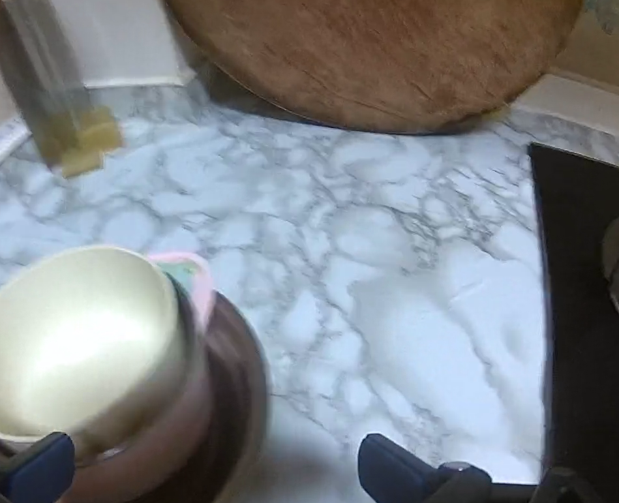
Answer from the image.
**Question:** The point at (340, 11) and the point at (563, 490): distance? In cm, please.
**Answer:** 41 cm.

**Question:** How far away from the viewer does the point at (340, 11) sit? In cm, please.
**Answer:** 40 cm.

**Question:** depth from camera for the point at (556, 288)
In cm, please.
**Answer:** 33 cm.

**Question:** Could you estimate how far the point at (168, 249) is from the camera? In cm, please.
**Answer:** 37 cm.

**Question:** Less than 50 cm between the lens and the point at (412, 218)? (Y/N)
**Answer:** Y.

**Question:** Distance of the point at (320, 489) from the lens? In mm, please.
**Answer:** 234 mm.

